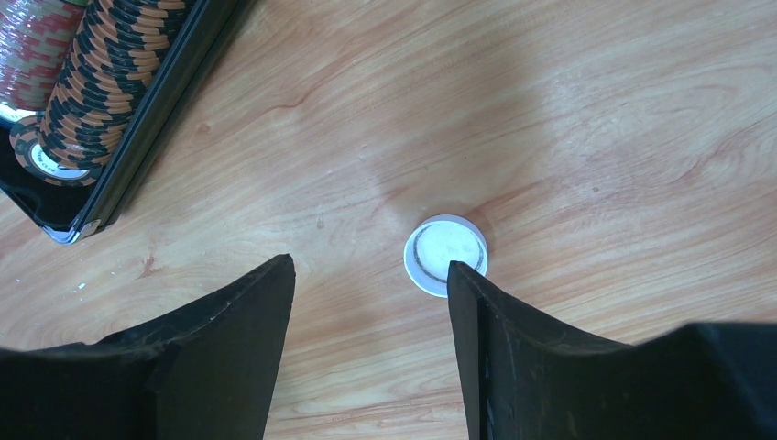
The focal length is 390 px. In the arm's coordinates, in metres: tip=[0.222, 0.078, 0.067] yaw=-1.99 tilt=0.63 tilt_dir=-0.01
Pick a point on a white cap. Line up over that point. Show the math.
White cap: pixel (446, 240)
Where the gripper would land: (404, 221)
Gap right in the picture ≈ 0.022 m
Gap up in the picture ≈ -0.007 m
Picture right, in the arm's axes = (cos(yaw), sin(yaw)) = (cos(-1.99), sin(-1.99)) = (-0.407, -0.913)
Picture up, in the arm's axes = (-sin(yaw), cos(yaw)) = (0.913, -0.407)
Move = gap right × picture right + gap up × picture up = 0.022 × (-0.407, -0.913) + (-0.007) × (0.913, -0.407) = (-0.015, -0.017) m
New position = tip + move = (0.222, 0.078) + (-0.015, -0.017) = (0.207, 0.061) m
Distance to move = √((-0.015)² + (-0.017)²) = 0.023 m
Lined up already (within 0.02 m)? 0.023 ≥ 0.02, so no
